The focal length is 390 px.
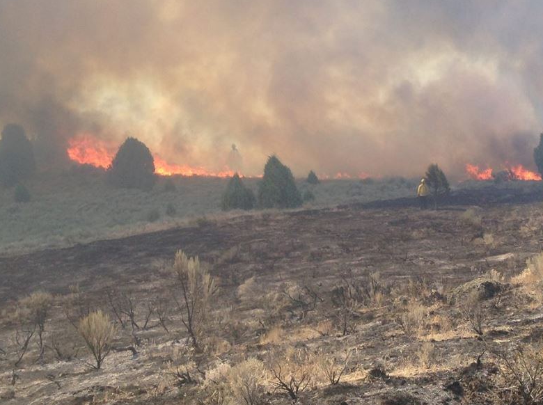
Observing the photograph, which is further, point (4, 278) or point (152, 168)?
point (152, 168)

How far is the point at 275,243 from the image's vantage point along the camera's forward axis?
24581mm

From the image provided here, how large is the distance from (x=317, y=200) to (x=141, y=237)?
2627 centimetres

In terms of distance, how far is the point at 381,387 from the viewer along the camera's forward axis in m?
5.23

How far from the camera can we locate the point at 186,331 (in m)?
11.0

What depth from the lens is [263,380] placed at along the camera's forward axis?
18.8 ft

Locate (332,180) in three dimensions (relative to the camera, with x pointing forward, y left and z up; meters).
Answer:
(76.84, -11.90, 4.27)

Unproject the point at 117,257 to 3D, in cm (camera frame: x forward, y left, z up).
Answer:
(2491, 967, -349)

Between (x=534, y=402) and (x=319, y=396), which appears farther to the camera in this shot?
(x=319, y=396)

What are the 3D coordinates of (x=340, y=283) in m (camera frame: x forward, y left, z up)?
(14.78, -2.58, -3.05)

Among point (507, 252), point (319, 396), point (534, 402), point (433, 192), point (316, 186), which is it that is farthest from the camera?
point (316, 186)

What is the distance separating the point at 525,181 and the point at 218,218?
5361 cm

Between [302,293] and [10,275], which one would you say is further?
[10,275]

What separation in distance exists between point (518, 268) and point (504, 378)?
10138mm

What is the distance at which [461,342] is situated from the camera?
658 cm

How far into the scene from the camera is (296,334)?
9376 mm

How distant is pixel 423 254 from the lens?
61.2 ft

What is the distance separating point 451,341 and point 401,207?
32717 millimetres

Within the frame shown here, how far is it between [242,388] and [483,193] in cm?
4943

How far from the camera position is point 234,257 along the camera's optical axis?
21944 mm

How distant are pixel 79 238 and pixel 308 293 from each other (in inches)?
1089

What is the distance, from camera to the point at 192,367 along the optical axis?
25.5 ft

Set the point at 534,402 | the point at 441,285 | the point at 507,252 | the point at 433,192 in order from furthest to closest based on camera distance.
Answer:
the point at 433,192, the point at 507,252, the point at 441,285, the point at 534,402
